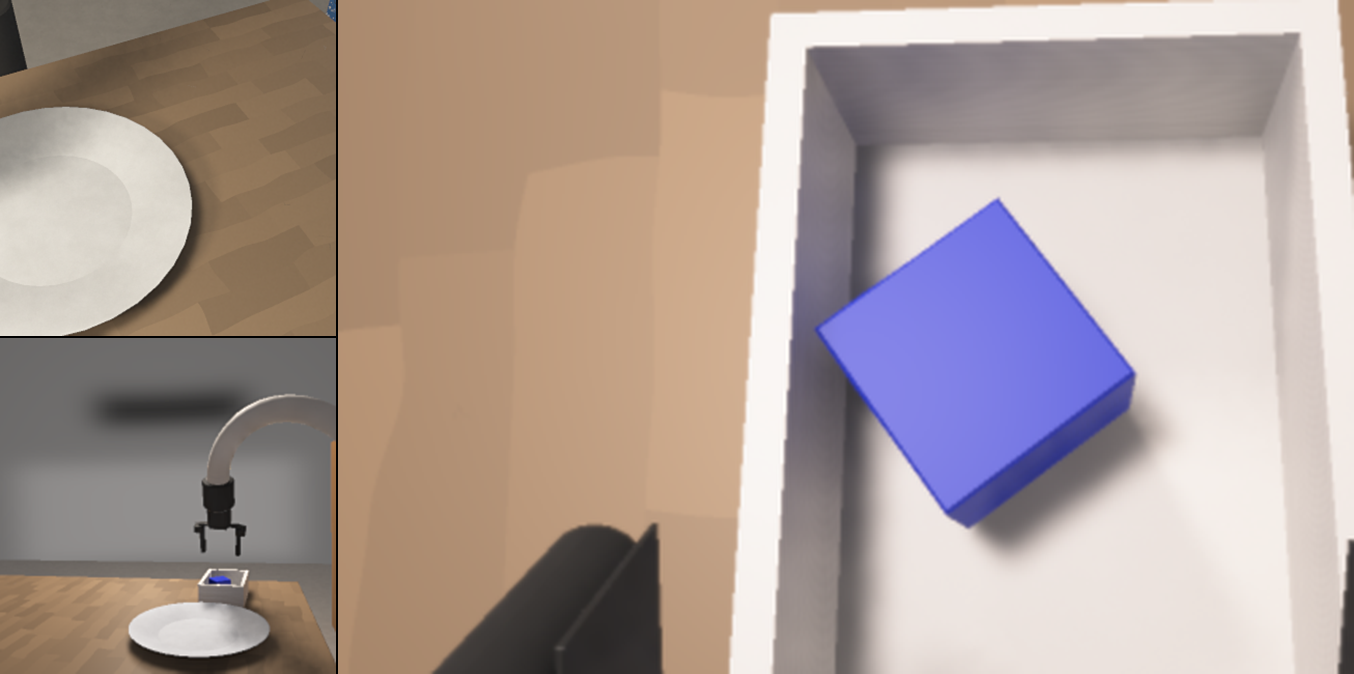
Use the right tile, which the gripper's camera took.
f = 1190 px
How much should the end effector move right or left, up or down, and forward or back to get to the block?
left 4mm / up 5mm / forward 85mm
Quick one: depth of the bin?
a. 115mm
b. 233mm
b. 233mm
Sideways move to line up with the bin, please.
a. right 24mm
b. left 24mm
a. right 24mm
